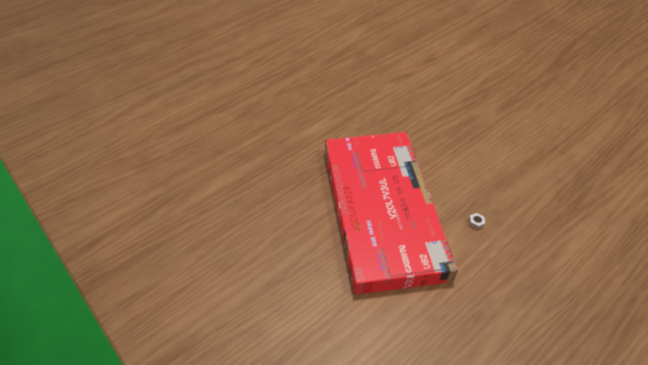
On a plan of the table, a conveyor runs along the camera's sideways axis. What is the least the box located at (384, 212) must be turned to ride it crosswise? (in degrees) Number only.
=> 9
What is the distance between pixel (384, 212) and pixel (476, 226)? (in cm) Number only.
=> 8.9
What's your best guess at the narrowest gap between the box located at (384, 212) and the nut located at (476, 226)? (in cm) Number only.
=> 3.4
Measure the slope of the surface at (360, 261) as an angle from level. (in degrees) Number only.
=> 0
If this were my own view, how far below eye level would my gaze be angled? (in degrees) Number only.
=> 49
